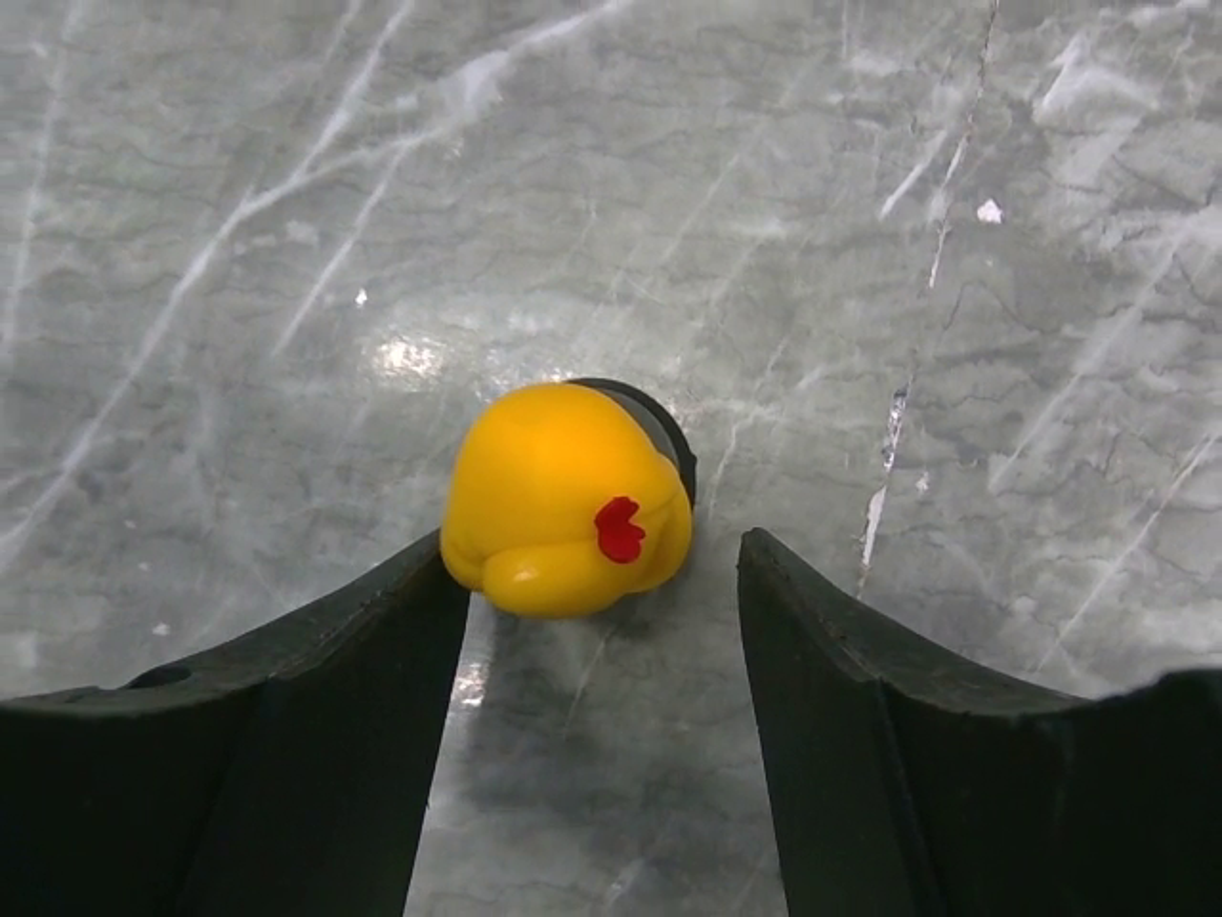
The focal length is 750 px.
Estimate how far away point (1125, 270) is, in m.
0.158
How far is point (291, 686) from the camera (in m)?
0.075
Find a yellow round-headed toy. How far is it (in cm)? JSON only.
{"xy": [566, 520], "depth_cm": 10.7}
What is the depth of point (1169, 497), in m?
0.152
